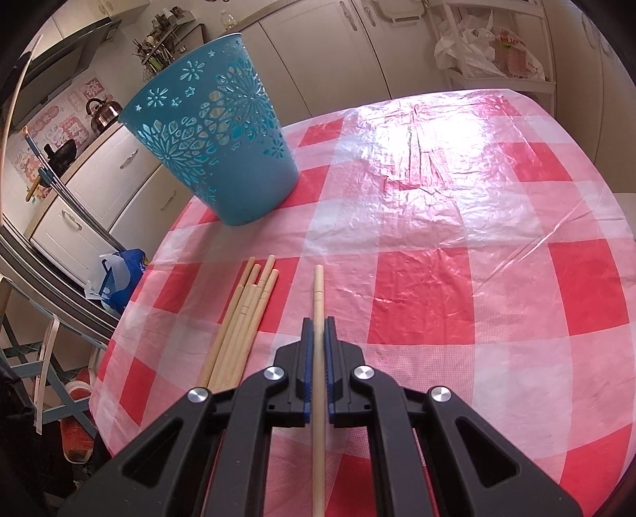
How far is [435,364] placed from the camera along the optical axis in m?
0.10

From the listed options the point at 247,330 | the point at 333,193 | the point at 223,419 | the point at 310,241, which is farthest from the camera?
the point at 333,193

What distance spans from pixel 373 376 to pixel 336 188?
162 millimetres

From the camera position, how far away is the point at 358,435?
0.299 ft

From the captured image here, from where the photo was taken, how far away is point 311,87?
83.7cm

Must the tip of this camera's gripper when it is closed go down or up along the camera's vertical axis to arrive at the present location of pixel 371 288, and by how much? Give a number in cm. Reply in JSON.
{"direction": "up", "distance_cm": 2.5}

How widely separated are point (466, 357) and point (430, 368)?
0.02 m

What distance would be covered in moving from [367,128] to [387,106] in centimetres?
6.5

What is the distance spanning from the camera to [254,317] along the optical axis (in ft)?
0.50

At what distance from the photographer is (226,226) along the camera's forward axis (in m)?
0.24

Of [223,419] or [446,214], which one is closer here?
[223,419]

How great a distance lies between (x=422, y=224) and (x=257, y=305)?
0.388ft

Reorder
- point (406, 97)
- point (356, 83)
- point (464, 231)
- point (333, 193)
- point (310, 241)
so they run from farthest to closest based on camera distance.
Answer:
point (356, 83)
point (406, 97)
point (333, 193)
point (310, 241)
point (464, 231)

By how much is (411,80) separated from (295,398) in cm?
103.7

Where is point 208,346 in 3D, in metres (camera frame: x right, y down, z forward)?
(-0.080, 0.057, 0.157)

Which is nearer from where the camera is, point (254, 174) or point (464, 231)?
point (464, 231)

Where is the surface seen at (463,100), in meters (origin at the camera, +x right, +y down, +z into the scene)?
(0.173, -0.200, 0.207)

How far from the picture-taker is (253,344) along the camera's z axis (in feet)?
0.47

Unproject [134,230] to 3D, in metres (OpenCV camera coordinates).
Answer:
(-0.904, -0.175, 0.934)

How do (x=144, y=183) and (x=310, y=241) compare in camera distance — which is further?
(x=144, y=183)

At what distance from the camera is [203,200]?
0.21 metres

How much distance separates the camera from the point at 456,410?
54 millimetres

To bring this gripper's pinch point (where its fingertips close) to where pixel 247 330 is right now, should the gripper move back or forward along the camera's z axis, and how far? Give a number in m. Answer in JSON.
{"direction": "forward", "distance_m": 0.019}

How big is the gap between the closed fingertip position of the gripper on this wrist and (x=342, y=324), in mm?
12

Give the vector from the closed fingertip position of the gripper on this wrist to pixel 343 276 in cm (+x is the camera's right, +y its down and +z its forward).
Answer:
(1.3, -3.1, 1.8)

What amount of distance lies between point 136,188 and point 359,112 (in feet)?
3.86

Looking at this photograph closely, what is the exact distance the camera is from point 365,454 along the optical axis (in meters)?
0.09
